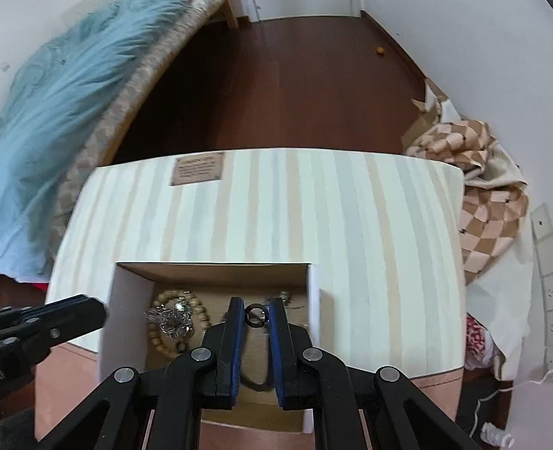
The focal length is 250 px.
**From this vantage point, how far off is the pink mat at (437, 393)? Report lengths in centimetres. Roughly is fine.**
~17 cm

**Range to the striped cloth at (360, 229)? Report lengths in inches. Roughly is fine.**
~10 in

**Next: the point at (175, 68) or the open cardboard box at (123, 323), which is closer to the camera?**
the open cardboard box at (123, 323)

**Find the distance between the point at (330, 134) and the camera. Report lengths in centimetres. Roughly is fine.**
~91 cm

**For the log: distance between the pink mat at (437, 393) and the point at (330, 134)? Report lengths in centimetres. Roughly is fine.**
~90 cm

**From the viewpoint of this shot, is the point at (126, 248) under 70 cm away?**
yes

